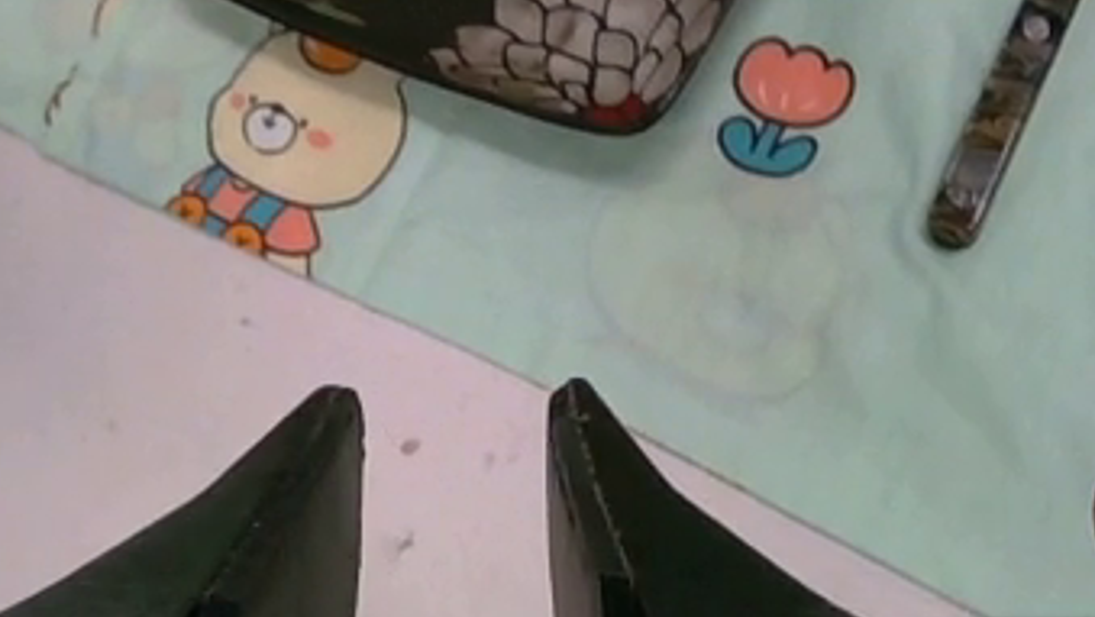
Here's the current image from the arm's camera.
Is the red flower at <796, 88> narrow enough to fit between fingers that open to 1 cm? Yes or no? No
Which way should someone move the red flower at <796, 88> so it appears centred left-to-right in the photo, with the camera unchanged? Left
